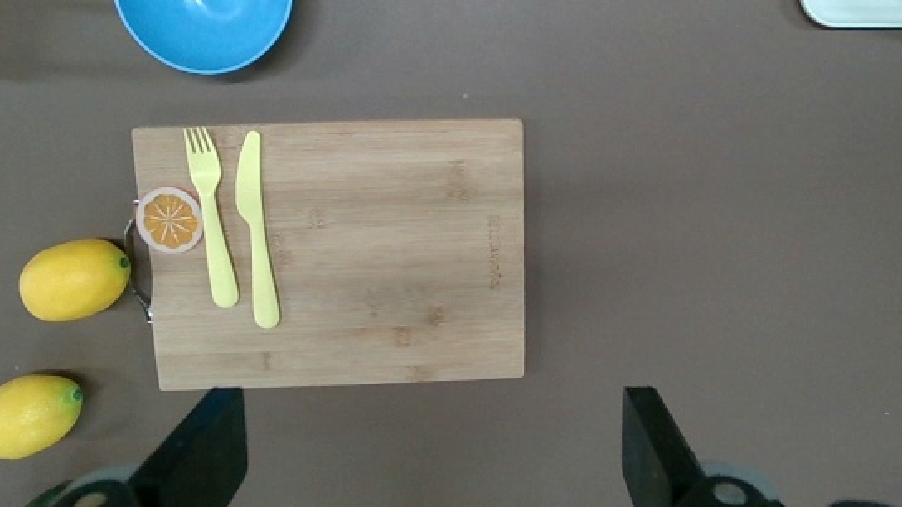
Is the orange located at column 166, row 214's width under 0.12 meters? yes
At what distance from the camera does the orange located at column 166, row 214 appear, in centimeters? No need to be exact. Close to 55 centimeters.
